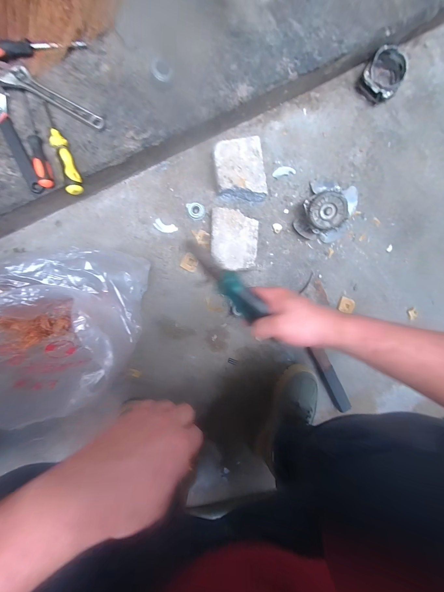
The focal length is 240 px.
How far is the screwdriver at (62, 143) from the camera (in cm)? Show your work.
Edge pixels: (45, 102), (77, 195)
Actual size across the view ≈ 18.3 cm
Size in the image = √((77 − 45)² + (195 − 102)²) = 98 px
Depth = focal length × actual size ÷ size in the image = 240 × 18.3 ÷ 98 = 44.8 cm
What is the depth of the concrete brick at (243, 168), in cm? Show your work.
Edge pixels: (248, 136), (248, 200)
Actual size across the view ≈ 14.8 cm
Size in the image = 200 − 136 = 64 px
Depth = focal length × actual size ÷ size in the image = 240 × 14.8 ÷ 64 = 55.5 cm
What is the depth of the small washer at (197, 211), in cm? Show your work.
Edge pixels: (187, 211), (205, 211)
Actual size across the view ≈ 4.5 cm
Size in the image = 205 − 187 = 18 px
Depth = focal length × actual size ÷ size in the image = 240 × 4.5 ÷ 18 = 60.0 cm
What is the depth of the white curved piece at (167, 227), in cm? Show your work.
Edge pixels: (153, 222), (176, 231)
Actual size across the view ≈ 6.0 cm
Size in the image = √((176 − 153)² + (231 − 222)²) = 25 px
Depth = focal length × actual size ÷ size in the image = 240 × 6.0 ÷ 25 = 57.6 cm
